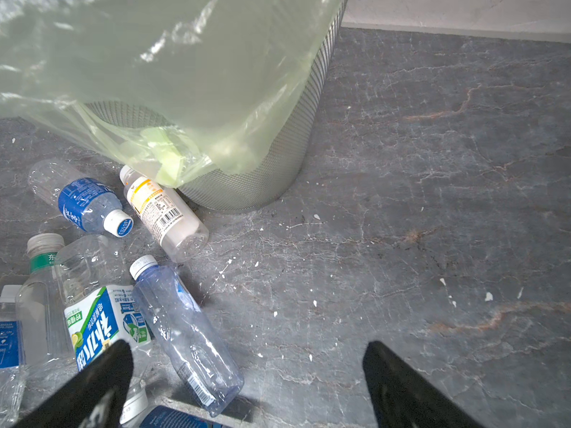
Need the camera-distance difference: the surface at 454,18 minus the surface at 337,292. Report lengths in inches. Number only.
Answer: 5.5
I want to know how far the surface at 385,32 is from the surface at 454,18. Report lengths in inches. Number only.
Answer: 4.3
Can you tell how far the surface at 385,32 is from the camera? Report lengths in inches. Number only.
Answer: 17.4
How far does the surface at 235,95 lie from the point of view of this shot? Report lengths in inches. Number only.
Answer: 4.4
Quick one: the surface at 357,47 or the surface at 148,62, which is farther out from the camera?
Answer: surface at 357,47
